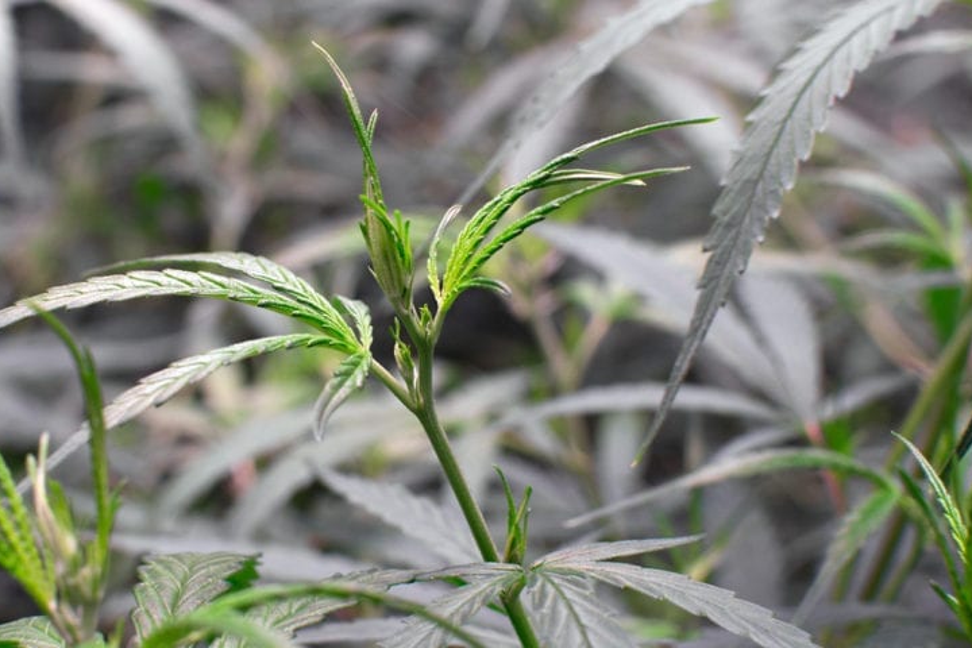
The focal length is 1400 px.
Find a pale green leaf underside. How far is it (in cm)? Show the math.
Location: (741, 470)
Opposite edges: (564, 523), (886, 475)
Size in the image = √((886 - 564)² + (523 - 475)²) = 326 px
True size ≈ 8.4 cm
Distance from the camera = focal length × true size / size in the image = 1400 × 8.4 / 326 = 36.1 cm
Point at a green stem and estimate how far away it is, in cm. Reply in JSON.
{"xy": [910, 428], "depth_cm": 40.0}
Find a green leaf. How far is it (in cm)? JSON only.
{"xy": [142, 290], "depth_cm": 26.3}
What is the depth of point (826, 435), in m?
0.419
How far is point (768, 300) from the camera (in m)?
0.477
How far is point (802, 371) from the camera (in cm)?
44.3
